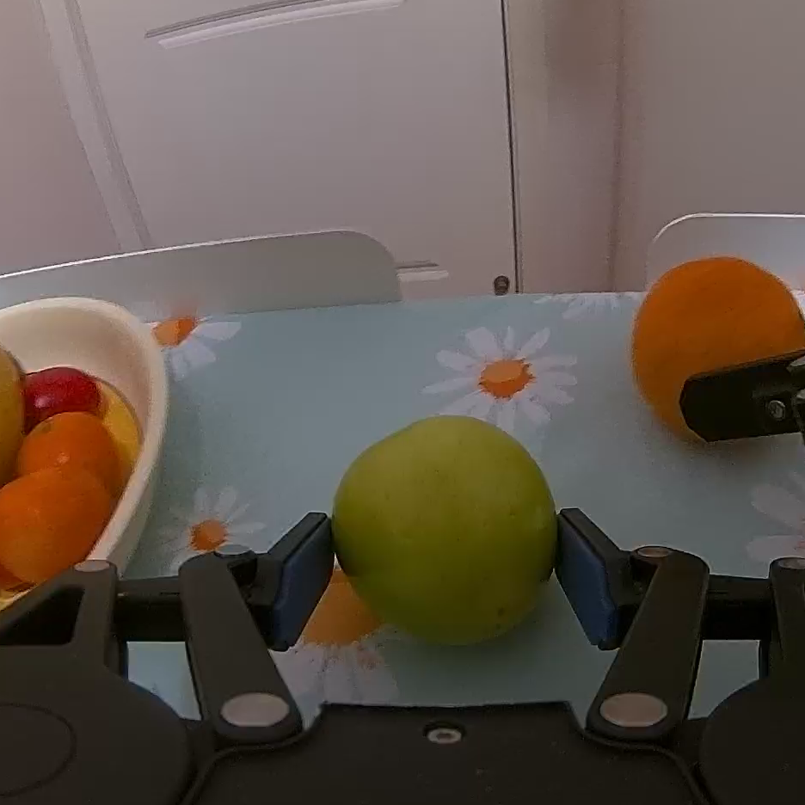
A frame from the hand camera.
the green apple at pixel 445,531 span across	2 inches
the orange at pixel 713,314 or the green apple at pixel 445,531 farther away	The orange
